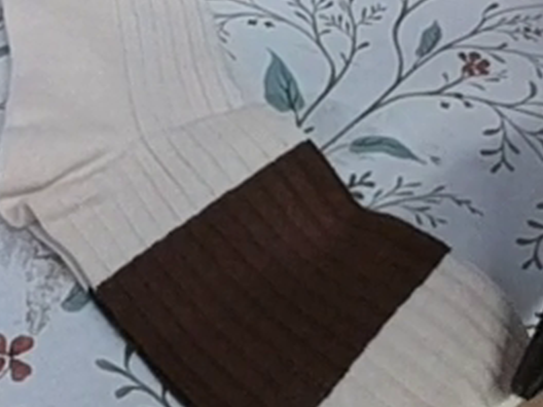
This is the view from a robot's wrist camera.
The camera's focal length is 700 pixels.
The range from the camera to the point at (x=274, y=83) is 25 cm.
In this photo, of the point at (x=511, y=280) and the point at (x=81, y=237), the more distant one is the point at (x=511, y=280).
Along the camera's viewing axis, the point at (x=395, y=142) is 25 cm out.
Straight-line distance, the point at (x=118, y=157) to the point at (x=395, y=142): 10 cm.
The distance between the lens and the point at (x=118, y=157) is 21 cm.
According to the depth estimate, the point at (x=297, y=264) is 20 cm from the camera.
